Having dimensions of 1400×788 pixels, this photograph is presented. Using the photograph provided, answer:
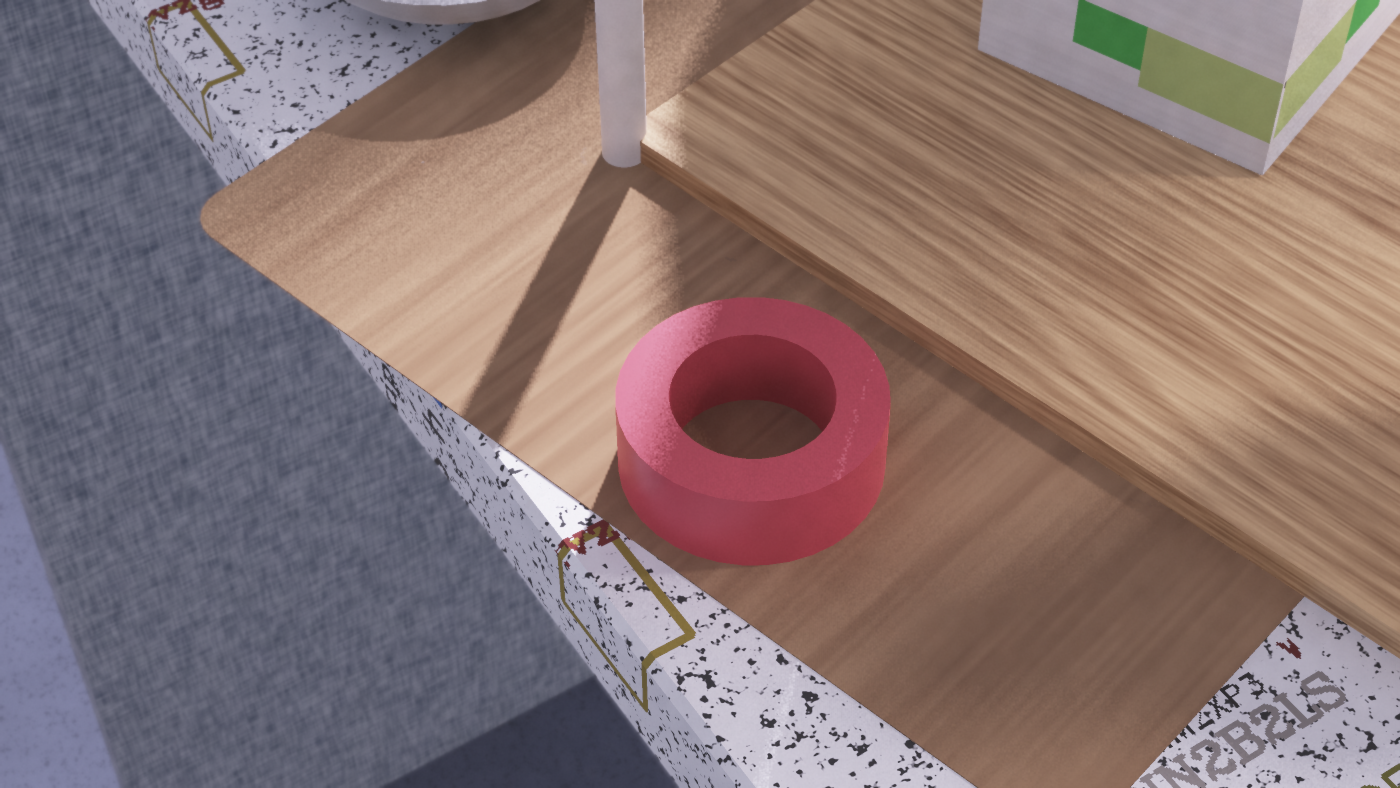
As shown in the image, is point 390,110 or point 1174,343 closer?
point 1174,343

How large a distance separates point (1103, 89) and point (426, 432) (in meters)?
0.167

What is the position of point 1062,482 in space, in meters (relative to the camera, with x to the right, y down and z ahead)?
(0.071, 0.017, 0.455)

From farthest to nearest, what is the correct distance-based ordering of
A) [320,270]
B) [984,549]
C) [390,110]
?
[390,110]
[320,270]
[984,549]

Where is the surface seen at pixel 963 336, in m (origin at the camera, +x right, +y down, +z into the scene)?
(0.053, -0.012, 0.473)

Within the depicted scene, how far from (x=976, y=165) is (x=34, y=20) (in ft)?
1.919

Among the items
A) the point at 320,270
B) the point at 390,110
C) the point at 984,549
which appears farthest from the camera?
the point at 390,110

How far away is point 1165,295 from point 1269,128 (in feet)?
0.150

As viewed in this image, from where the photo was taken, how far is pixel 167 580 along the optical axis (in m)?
1.246

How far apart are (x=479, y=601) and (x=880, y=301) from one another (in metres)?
0.964

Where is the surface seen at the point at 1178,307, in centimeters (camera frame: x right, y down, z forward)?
(9.8, -1.8, 47.8)

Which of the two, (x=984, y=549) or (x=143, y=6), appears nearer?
(x=984, y=549)

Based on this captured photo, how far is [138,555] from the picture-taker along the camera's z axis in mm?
1221

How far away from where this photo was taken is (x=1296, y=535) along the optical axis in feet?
1.438

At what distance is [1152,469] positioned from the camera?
0.449 metres

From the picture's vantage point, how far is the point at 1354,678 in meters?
0.424

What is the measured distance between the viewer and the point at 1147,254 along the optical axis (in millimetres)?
489

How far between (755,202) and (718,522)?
0.093 m

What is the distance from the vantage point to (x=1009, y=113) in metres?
0.519

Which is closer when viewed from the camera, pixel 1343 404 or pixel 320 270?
pixel 1343 404

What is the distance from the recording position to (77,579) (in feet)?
3.959

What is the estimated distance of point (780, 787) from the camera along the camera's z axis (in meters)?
0.410

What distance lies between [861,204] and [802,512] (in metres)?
0.093
